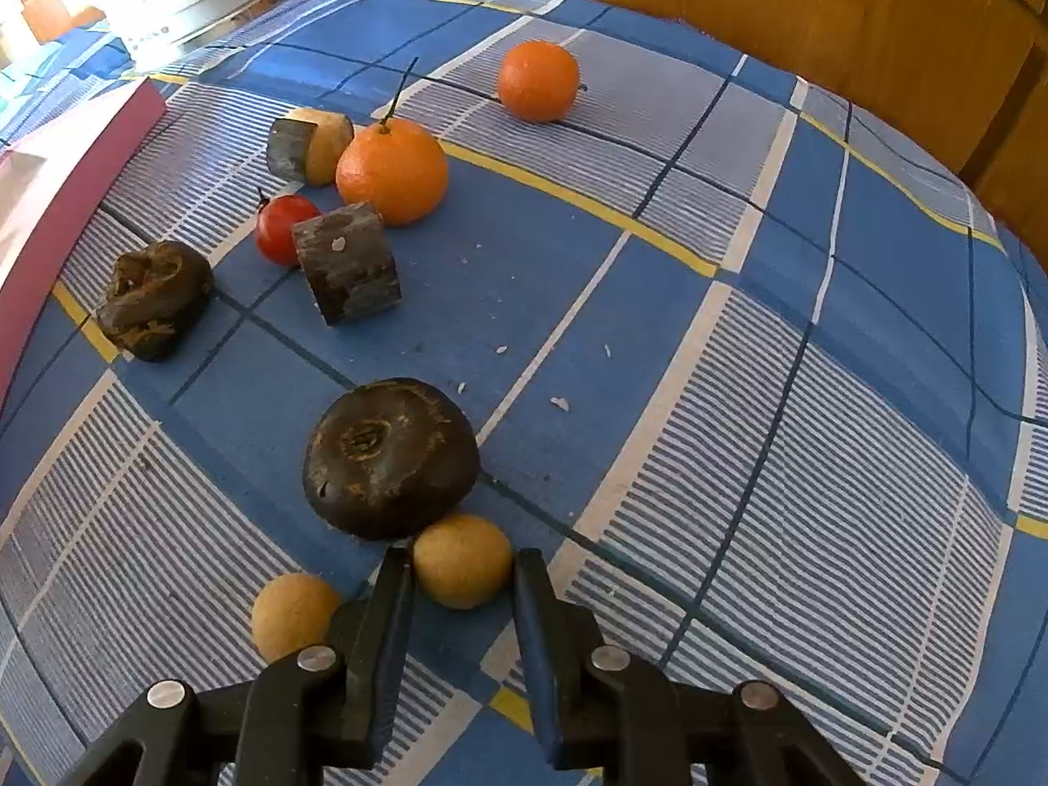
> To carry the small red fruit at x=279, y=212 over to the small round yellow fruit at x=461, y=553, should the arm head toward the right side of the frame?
Yes.
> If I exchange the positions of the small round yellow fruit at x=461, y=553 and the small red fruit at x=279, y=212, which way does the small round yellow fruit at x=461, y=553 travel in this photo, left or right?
Left.
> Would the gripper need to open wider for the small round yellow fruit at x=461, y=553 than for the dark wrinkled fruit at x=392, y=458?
No.
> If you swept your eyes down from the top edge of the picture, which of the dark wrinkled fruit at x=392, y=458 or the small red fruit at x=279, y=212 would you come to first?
The small red fruit.
